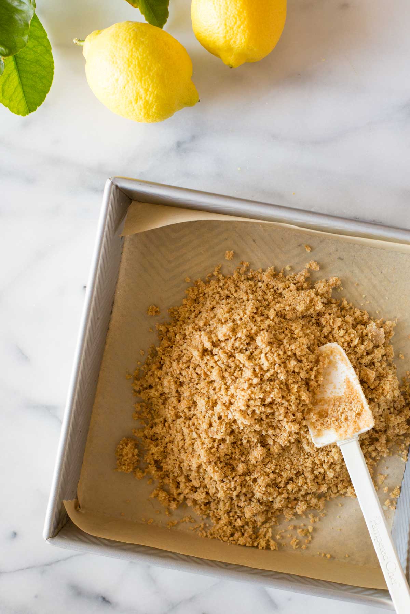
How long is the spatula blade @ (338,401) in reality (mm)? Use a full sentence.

The overall length of the spatula blade @ (338,401) works out to 64 mm.

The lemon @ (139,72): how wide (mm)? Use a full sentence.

The real width of the lemon @ (139,72) is roughly 60 mm.

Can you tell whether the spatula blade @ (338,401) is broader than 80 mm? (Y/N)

N

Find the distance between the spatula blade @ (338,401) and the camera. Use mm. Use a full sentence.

Relative to the camera, the spatula blade @ (338,401) sits at a depth of 470 mm.

